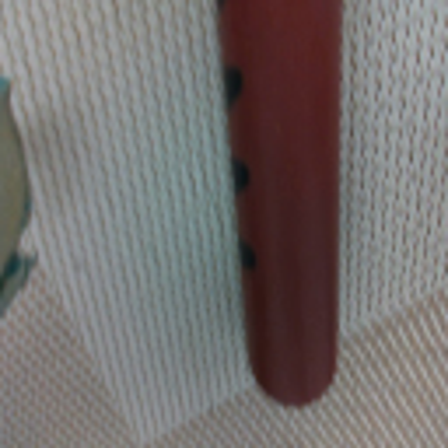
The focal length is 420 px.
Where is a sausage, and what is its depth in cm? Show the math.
Position in the image: (285, 194)
Edges: (239, 203), (337, 203)
Apparent size = 337 - 239 = 98 px
Real size ≈ 1.7 cm
Distance from the camera = focal length · real size / apparent size = 420 · 1.7 / 98 = 7.3 cm
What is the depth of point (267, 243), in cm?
7.5
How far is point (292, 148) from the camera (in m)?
0.067
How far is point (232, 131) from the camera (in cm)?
7.1
